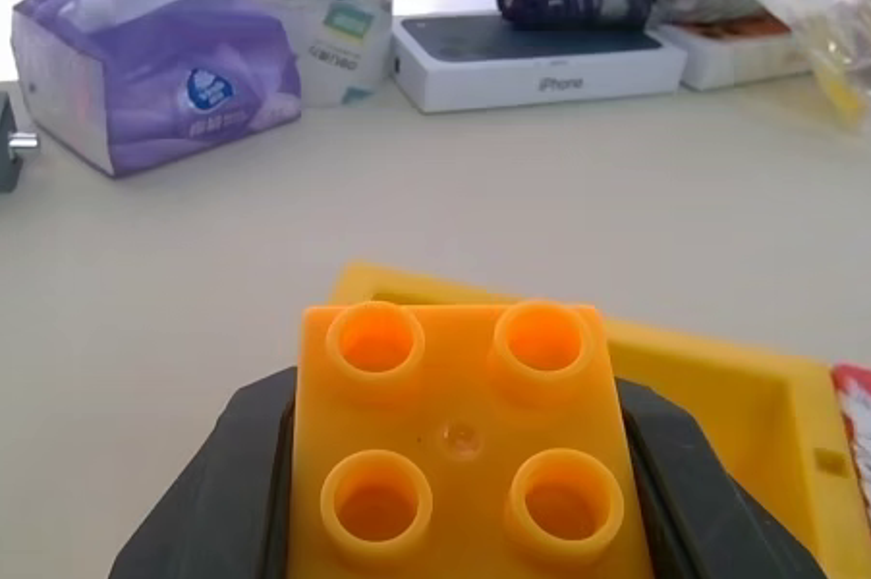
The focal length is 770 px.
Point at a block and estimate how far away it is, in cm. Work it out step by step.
Pixel: (462, 481)
Edges: (292, 475), (630, 475)
Apparent size = 630 - 292 = 338 px
Physical size ≈ 3.2 cm
Distance = focal length * physical size / apparent size = 770 * 3.2 / 338 = 7.3 cm
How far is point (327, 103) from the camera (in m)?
0.446
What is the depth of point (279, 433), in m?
0.079
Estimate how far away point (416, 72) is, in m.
0.445
